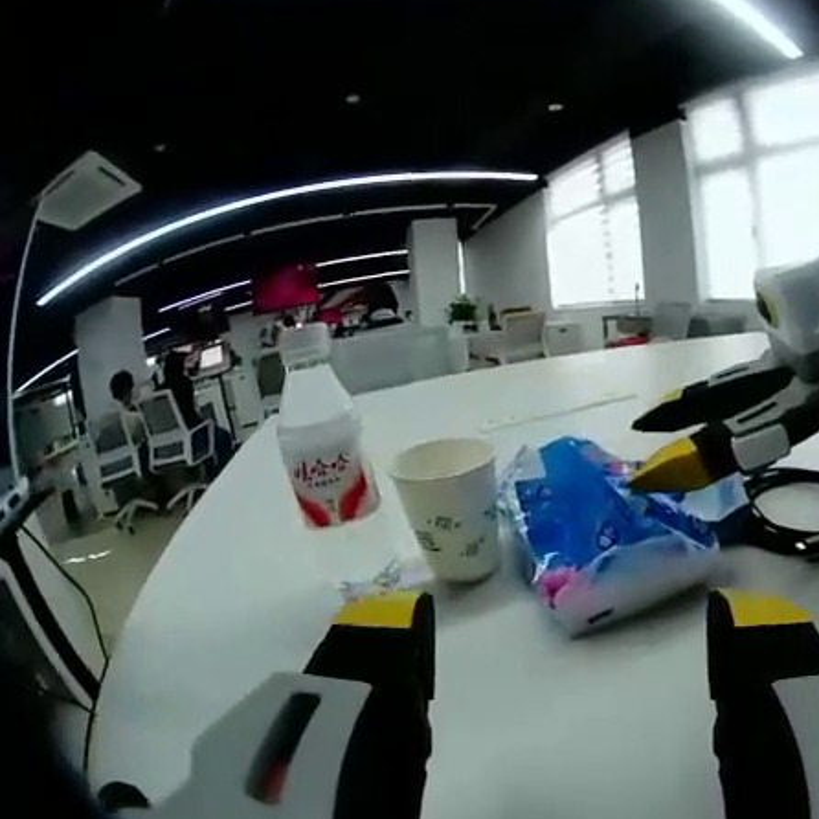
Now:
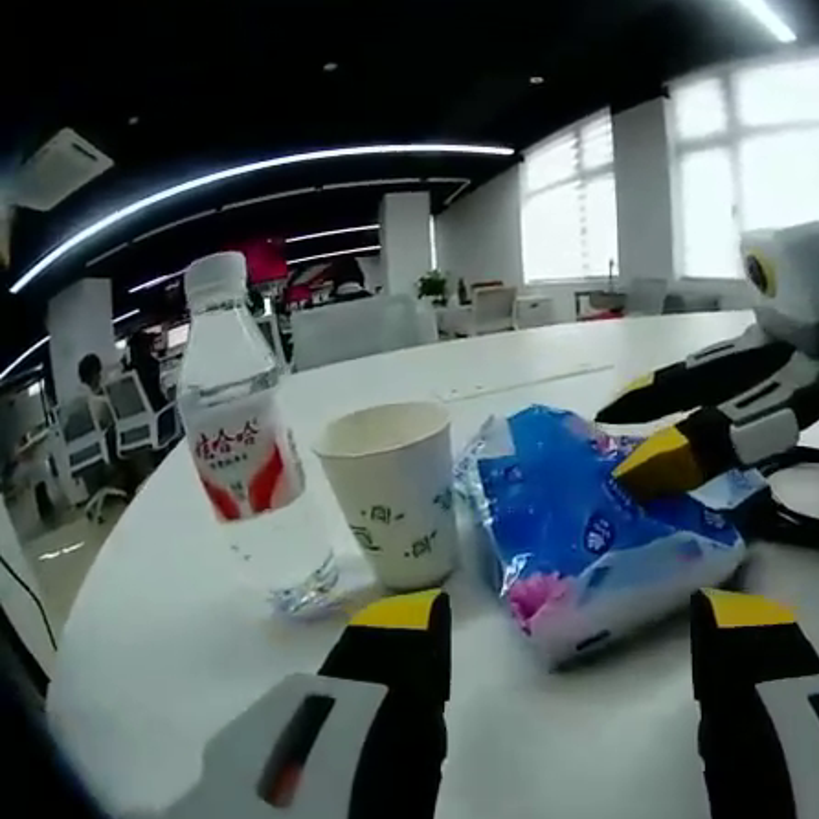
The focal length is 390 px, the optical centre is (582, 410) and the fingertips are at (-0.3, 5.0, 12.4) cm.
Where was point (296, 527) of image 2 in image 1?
[366, 535]
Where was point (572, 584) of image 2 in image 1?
[586, 572]
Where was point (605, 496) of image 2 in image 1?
[612, 509]
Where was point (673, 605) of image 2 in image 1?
[663, 592]
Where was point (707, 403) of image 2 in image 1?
[715, 418]
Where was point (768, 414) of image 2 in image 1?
[763, 428]
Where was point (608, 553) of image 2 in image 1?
[614, 547]
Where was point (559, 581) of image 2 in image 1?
[577, 571]
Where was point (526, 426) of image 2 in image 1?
[555, 455]
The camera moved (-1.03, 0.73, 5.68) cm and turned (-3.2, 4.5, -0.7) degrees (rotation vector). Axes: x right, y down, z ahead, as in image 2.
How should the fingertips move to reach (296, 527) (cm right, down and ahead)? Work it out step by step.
In image 1: (366, 535)
Lens distortion: too large to triangulate
Estimated depth ≈ 13.8 cm
Right of the camera ≈ -13.2 cm
Down from the camera ≈ 5.4 cm
Offset = (right, down, depth) - fingertips = (-13.2, 5.4, 13.8) - (-0.3, 5.0, 12.4) = (-12.9, 0.4, 1.4) cm
Would closing now pinch that exact spot? no
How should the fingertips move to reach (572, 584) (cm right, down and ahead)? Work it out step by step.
In image 1: (586, 572)
Lens distortion: small
Corrected for the turn = (586, 572) rotated by (3.2, -4.5, 0.7) degrees = (554, 547)
Parallax in y = 547 - 584 = -37 px
Pixels from centre = 547 - 410 = 137 px
Depth = (focal length × move down - pixels from centre × move ahead) / parallax = (390 × 0.73 - 137 × 5.68) / (-37) = (284.7 - 778.16) / (-37) = -493.46 / (-37) = 13.3 cm
Right of the camera ≈ -0.4 cm
Down from the camera ≈ 6.4 cm
Offset = (right, down, depth) - fingertips = (-0.4, 6.4, 13.3) - (-0.3, 5.0, 12.4) = (-0.1, 1.4, 0.9) cm
Would closing now pinch that exact spot? maybe
